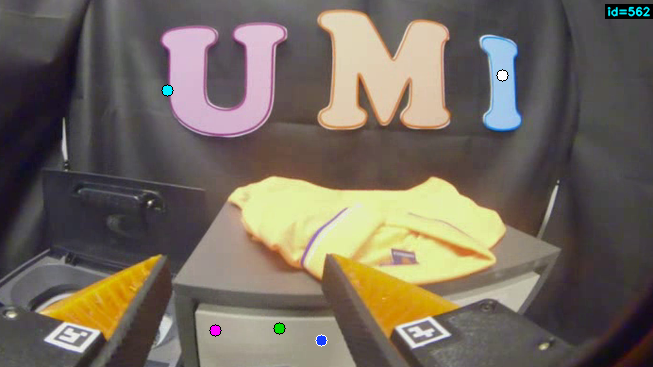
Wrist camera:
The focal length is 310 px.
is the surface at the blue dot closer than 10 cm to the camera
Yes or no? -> no
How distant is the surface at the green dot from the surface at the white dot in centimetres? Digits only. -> 82.4
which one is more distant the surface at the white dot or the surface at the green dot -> surface at the white dot
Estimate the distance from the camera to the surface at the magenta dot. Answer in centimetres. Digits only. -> 20.9
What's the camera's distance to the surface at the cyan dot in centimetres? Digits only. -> 62.9
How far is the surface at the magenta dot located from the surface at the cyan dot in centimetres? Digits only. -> 64.3
